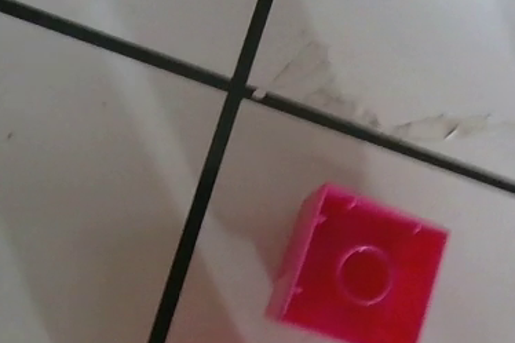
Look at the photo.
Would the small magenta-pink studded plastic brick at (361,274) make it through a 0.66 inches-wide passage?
no

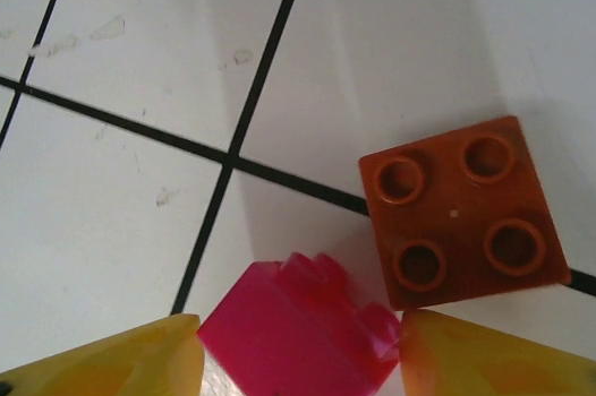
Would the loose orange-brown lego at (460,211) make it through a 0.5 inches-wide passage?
no

